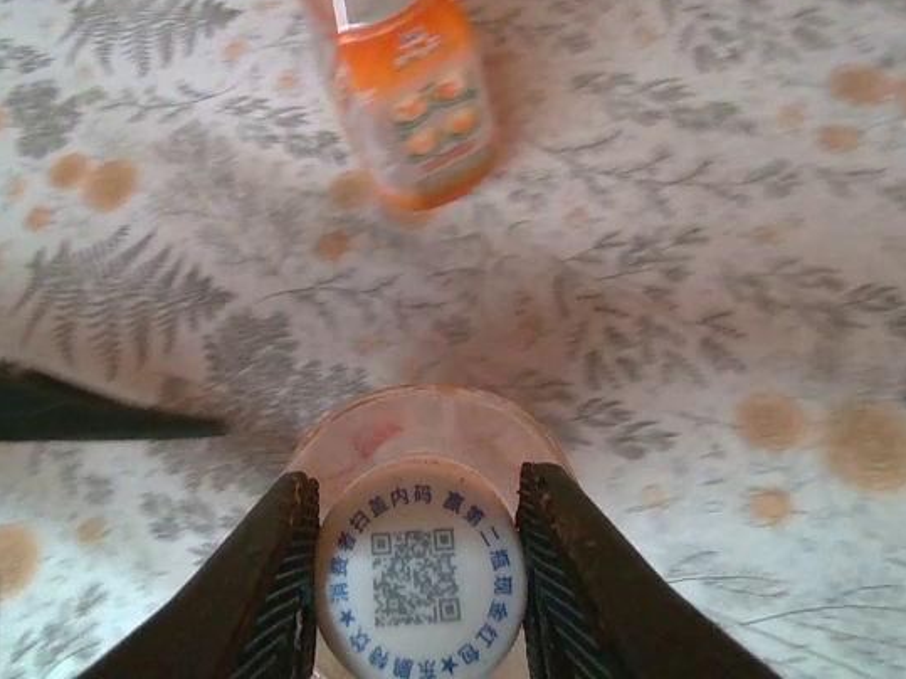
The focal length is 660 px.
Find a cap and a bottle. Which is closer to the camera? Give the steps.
Cap: at (451, 565), depth ≈ 6.4 cm
Bottle: at (394, 44), depth ≈ 26.1 cm
Depths: 6.4 < 26.1
Closer to the camera: cap
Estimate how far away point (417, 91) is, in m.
0.28
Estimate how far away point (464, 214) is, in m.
0.38
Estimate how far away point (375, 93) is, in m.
0.27
